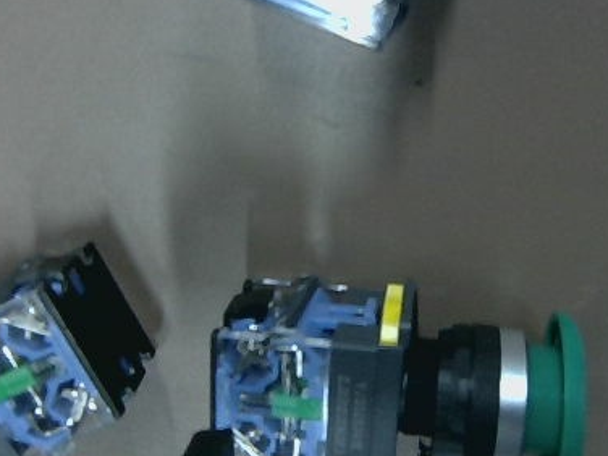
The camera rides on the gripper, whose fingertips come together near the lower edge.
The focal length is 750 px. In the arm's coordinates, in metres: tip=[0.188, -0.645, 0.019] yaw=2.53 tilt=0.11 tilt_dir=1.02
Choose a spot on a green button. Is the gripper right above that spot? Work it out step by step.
Green button: at (396, 390)
Spot straight below the gripper: (458, 443)
Offset right in the picture ≈ -0.013 m
Offset up in the picture ≈ 0.013 m
Picture right, in the arm's axes = (cos(yaw), sin(yaw)) = (cos(2.53), sin(2.53)) = (-0.819, 0.574)
Picture up, in the arm's axes = (-sin(yaw), cos(yaw)) = (-0.574, -0.819)
Move = offset right × picture right + offset up × picture up = -0.013 × (-0.819, 0.574) + 0.013 × (-0.574, -0.819) = (0.003, -0.018) m
Goal = tip + move = (0.188, -0.645) + (0.003, -0.018) = (0.191, -0.663) m
Length of the move = √(0.003² + (-0.018)²) = 0.018 m
Lined up (within 0.02 m)? 0.018 < 0.02, so yes
